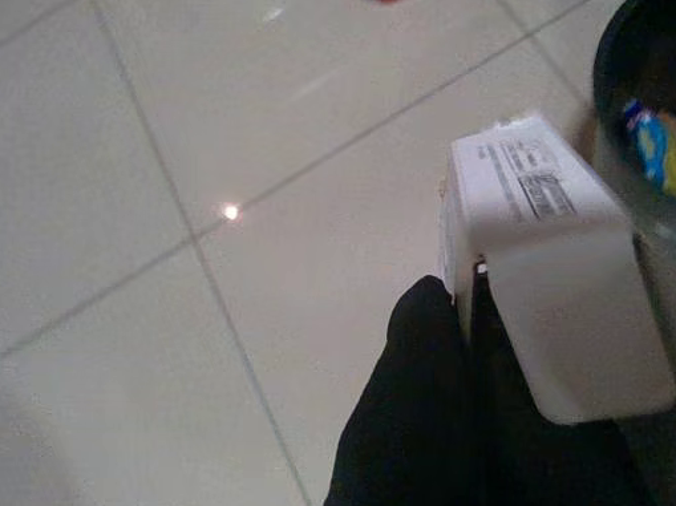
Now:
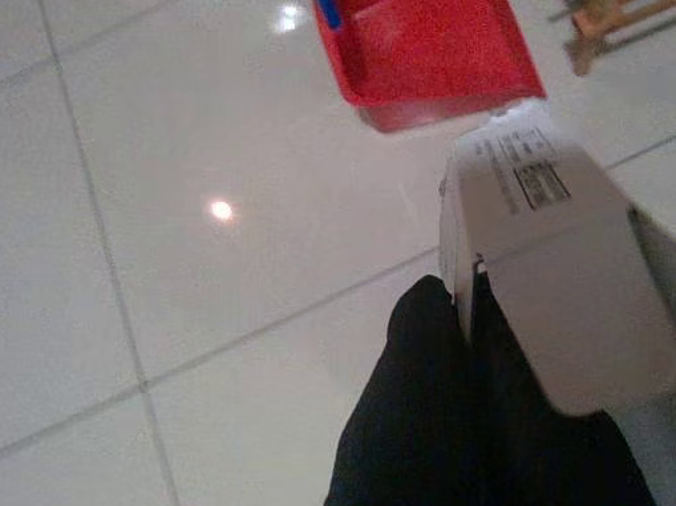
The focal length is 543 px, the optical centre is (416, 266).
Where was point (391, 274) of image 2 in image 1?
[398, 111]
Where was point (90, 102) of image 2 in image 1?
[124, 22]
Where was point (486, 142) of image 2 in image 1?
moved
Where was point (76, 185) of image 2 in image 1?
[118, 89]
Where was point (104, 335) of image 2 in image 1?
[153, 203]
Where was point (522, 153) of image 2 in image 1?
moved
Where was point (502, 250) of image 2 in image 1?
moved
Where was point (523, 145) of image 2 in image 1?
moved
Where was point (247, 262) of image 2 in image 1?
[272, 123]
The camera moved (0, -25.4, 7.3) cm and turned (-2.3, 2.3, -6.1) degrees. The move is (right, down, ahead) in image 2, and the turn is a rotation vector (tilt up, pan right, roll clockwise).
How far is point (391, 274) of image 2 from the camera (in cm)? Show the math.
Match in image 1: (398, 111)
Lens distortion: small
Without the rotation = (398, 111) rotated by (2.3, -2.3, 6.1) degrees = (394, 85)
Parallax in y = 85 - 274 = -189 px
Pixels from centre = 85 - 266 = -181 px
Depth = (focal length * move down - pixels from centre * move ahead) / parallax = (543 * (-25.4) - (-181) * 7.3) / (-189) = (-13792.2 - (-1321.3)) / (-189) = -12470.9 / (-189) = 66.0 cm
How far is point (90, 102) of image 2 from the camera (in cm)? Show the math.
Match in image 1: (124, 22)
Lens distortion: small
Without the rotation = (124, 22) rotated by (2.3, -2.3, 6.1) degrees = (119, -43)
Parallax in y = -43 - 102 = -145 px
Pixels from centre = -43 - 266 = -309 px
Depth = (focal length * move down - pixels from centre * move ahead) / parallax = (543 * (-25.4) - (-309) * 7.3) / (-145) = (-13792.2 - (-2255.7)) / (-145) = -11536.5 / (-145) = 79.6 cm
